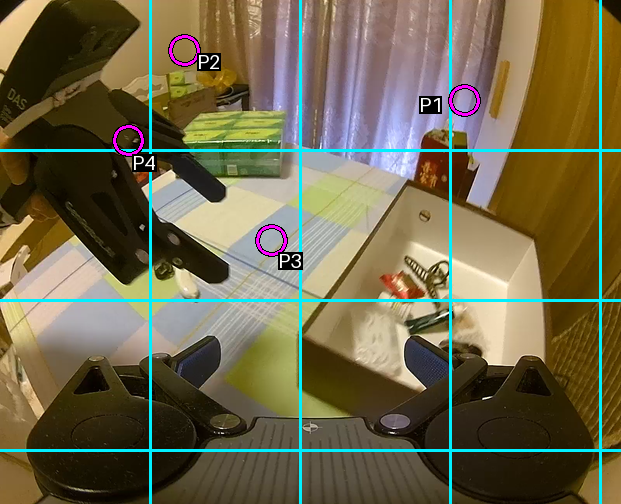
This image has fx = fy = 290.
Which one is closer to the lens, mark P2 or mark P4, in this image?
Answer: Mark P4.
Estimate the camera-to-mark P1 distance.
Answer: About 1077 mm.
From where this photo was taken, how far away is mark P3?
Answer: About 491 mm.
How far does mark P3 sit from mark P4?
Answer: About 358 mm.
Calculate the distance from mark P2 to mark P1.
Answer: About 1787 mm.
